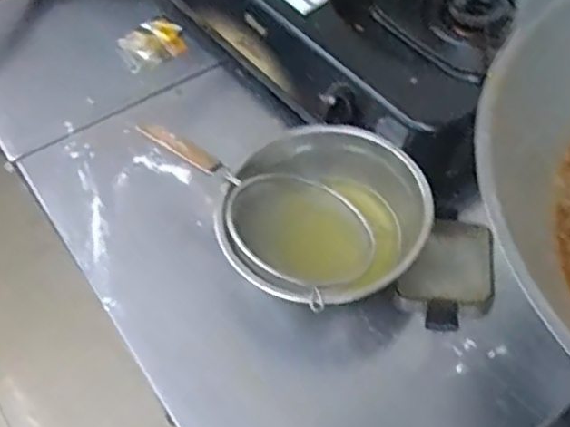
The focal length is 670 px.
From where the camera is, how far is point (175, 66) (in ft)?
3.099

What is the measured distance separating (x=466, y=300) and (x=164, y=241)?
0.341 metres

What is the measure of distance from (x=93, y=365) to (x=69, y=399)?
119 mm

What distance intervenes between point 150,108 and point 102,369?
4.628ft

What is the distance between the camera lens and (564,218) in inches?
19.81

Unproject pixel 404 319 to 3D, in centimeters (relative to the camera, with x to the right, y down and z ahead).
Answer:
(12.6, 11.2, 70.7)

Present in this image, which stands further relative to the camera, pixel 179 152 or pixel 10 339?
pixel 10 339

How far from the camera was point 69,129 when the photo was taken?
0.890 metres

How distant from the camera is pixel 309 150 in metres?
0.759

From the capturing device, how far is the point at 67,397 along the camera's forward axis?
2102 mm

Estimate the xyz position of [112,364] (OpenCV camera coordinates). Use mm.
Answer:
(-534, 470, 2125)

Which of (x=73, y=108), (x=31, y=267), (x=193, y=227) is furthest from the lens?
(x=31, y=267)

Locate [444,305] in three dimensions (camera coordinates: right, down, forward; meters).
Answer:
(0.168, 0.098, 0.704)

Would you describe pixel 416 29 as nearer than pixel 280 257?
No

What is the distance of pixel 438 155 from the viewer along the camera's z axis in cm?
74.1

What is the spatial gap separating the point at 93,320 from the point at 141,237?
144.7cm

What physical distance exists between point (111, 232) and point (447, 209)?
0.386 metres

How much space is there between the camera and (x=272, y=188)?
2.416 ft

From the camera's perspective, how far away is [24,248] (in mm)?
2061

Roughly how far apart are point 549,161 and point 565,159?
0.099ft

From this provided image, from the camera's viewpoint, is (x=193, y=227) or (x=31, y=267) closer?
(x=193, y=227)

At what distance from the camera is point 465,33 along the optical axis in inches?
32.66

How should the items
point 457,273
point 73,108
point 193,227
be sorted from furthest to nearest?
point 73,108
point 193,227
point 457,273
